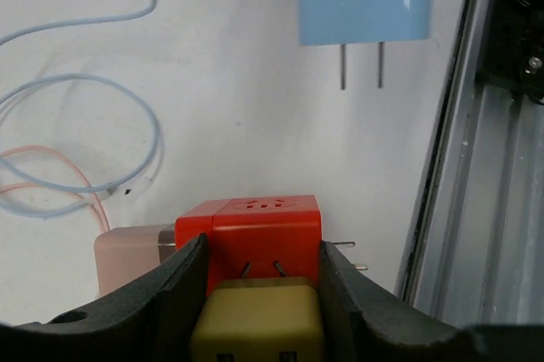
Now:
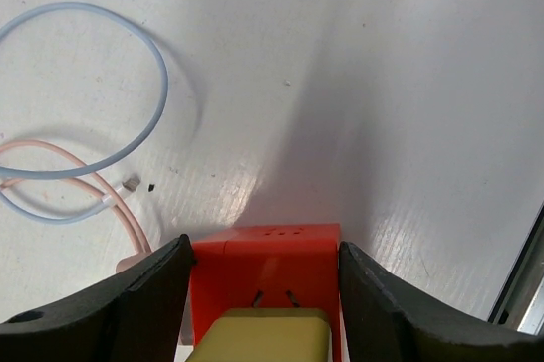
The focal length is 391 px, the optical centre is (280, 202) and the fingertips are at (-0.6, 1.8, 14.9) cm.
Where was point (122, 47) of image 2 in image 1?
[119, 102]
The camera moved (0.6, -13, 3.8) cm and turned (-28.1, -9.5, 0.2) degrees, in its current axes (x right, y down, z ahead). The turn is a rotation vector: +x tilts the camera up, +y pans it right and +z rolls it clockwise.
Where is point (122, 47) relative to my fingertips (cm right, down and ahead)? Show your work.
In image 1: (119, 102)
Lens distortion: small
Corrected for the turn = (119, 102) rotated by (28.1, 9.5, -0.2) degrees = (155, -139)
Parallax in y = -139 − 47 = -186 px
Pixels from centre = -139 − 202 = -341 px
Depth = (focal length × move down − pixels from centre × move ahead) ÷ parallax = (391 × (-13) − (-341) × 3.8) ÷ (-186) = (-5083 − (-1295.8)) ÷ (-186) = -3787.2 ÷ (-186) = 20.4 cm
Right of the camera ≈ -8.3 cm
Down from the camera ≈ -8.2 cm
From the fingertips = (right, down, depth) − fingertips = (-8.3, -8.2, 20.4) − (-0.6, 1.8, 14.9) = (-7.7, -10.0, 5.5) cm
Between the fingers? no
